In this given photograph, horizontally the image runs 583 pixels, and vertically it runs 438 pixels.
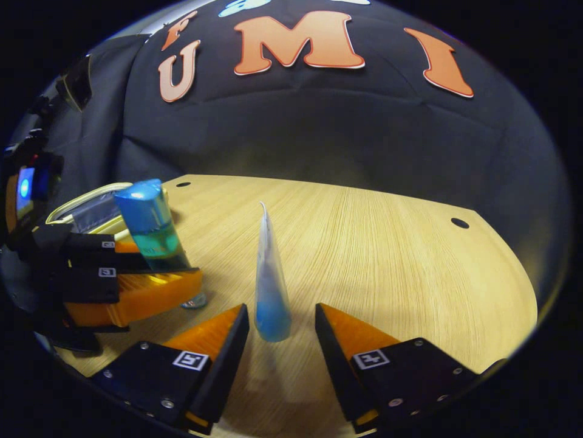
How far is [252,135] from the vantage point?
51.4cm

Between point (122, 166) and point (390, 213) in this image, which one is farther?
point (122, 166)

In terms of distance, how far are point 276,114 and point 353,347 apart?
54.8 cm

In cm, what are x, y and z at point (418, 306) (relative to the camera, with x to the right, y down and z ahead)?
(15.1, 11.3, 17.1)

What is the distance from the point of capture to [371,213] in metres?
0.386

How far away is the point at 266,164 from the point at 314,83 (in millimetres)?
309

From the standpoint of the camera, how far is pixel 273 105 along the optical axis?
439 mm

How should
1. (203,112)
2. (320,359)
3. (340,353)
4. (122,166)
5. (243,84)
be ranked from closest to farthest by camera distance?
1. (340,353)
2. (320,359)
3. (243,84)
4. (203,112)
5. (122,166)

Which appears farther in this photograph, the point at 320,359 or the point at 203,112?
the point at 203,112

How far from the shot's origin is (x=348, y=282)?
0.711 feet

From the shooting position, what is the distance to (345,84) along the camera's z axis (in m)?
0.349

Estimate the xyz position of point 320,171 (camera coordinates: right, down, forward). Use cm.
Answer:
(8.2, -15.2, 53.1)

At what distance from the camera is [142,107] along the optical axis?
512 mm

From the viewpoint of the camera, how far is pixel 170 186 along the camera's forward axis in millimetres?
571

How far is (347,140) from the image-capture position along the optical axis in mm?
447

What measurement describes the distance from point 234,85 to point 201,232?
0.477 meters
